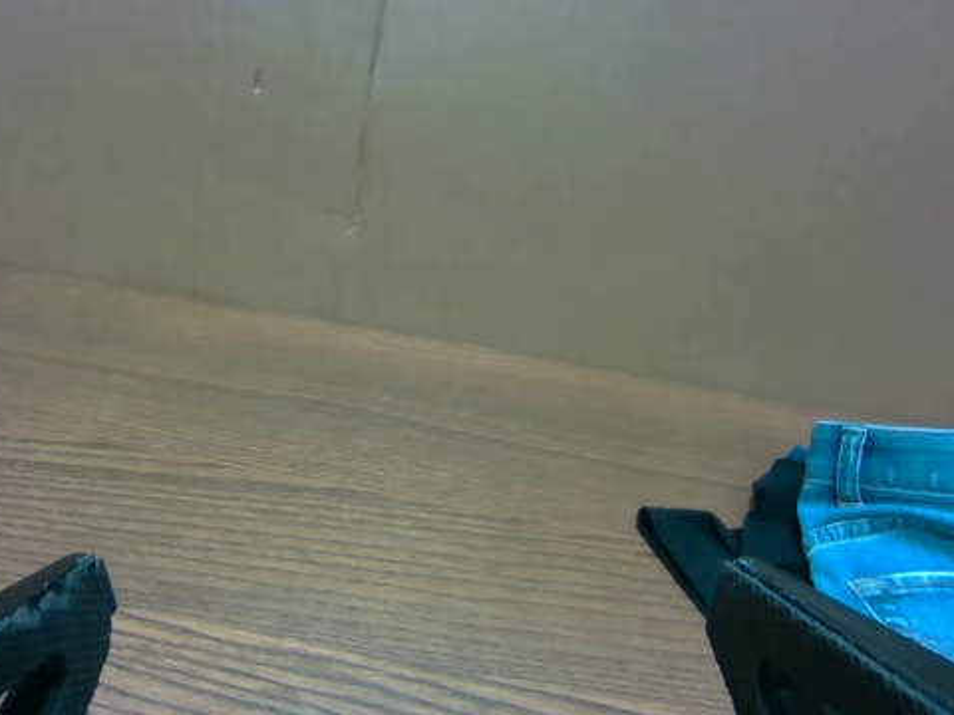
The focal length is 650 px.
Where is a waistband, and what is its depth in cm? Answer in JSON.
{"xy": [867, 457], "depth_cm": 37.9}
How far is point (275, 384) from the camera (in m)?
0.518
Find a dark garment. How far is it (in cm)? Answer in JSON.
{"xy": [690, 539], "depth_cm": 39.9}
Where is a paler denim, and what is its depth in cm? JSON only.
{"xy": [925, 499], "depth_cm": 37.3}
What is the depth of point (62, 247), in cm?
64.4
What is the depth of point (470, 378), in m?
0.576
